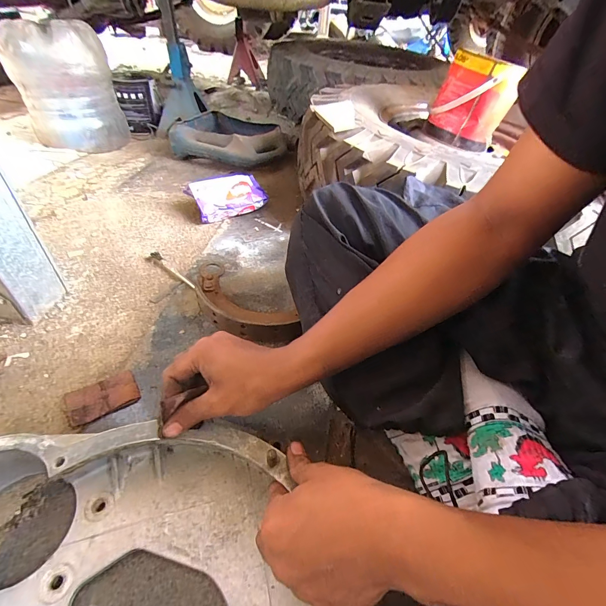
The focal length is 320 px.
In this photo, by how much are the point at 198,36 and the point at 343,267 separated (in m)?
2.377

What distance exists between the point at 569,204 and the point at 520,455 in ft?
0.707

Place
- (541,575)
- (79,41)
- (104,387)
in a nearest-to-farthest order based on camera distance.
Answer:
(541,575) < (104,387) < (79,41)

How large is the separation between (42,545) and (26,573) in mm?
20

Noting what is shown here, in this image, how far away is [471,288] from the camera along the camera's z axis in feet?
0.991

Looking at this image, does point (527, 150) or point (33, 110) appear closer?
point (527, 150)

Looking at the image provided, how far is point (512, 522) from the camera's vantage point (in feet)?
0.623

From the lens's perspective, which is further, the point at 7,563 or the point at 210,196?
the point at 210,196

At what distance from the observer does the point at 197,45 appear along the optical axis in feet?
6.707

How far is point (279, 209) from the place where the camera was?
0.773 meters

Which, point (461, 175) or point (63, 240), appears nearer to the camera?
point (461, 175)

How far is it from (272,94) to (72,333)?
46.92 inches

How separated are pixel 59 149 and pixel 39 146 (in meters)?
0.058

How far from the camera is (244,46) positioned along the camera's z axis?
1.437 m

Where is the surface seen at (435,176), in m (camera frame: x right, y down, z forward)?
(0.216, -0.206, 0.529)

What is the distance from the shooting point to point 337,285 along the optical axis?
14.98 inches

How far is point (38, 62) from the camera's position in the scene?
74.9 cm

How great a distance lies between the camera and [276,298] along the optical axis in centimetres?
56.8

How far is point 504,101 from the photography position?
2.109ft

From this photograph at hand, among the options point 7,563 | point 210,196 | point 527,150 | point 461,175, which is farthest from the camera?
point 210,196

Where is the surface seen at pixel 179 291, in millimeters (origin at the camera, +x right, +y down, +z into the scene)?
(-211, -19, 555)

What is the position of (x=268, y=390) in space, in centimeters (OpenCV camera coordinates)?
(-3.2, 8.1, 29.9)

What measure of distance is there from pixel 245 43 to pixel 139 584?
5.891ft
